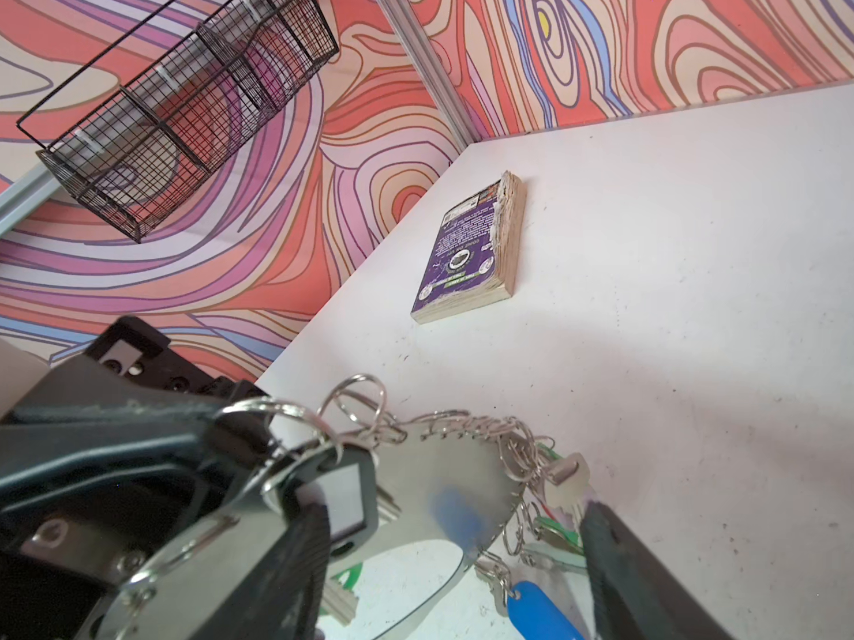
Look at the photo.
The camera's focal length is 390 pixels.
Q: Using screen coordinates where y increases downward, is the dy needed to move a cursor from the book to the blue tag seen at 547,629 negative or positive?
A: positive
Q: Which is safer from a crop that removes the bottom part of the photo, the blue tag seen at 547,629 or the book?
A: the book
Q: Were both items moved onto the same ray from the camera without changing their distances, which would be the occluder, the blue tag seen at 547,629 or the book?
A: the blue tag
